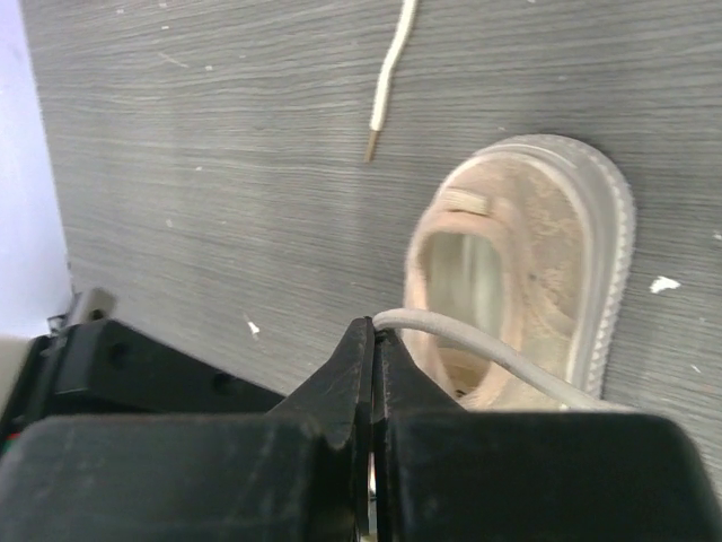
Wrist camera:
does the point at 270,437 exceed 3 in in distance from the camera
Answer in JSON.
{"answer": false}
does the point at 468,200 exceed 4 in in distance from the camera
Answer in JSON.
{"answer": true}
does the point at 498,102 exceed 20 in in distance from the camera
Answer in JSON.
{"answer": false}
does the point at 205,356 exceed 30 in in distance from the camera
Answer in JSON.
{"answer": false}
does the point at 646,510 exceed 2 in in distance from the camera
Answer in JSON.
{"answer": false}
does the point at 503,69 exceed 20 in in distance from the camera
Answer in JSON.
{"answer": false}
